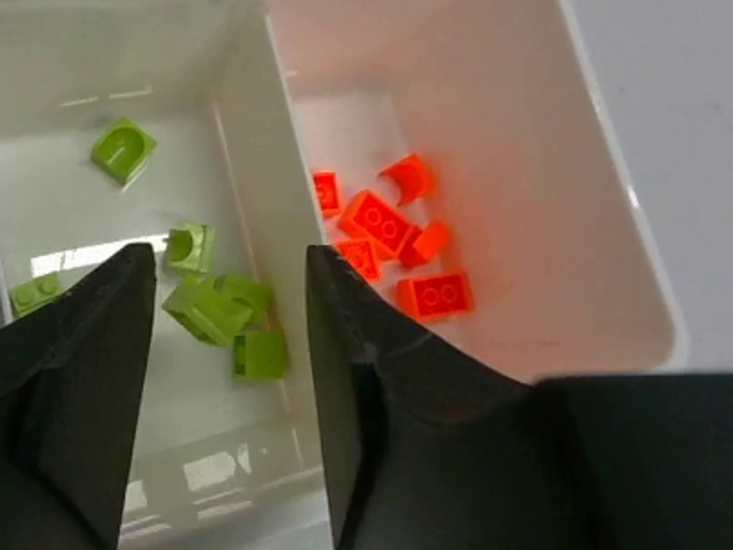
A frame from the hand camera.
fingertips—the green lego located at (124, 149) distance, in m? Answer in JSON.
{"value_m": 0.11}
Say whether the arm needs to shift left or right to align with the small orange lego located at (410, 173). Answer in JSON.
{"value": "right"}
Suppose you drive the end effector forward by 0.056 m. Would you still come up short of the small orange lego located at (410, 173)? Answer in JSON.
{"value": true}
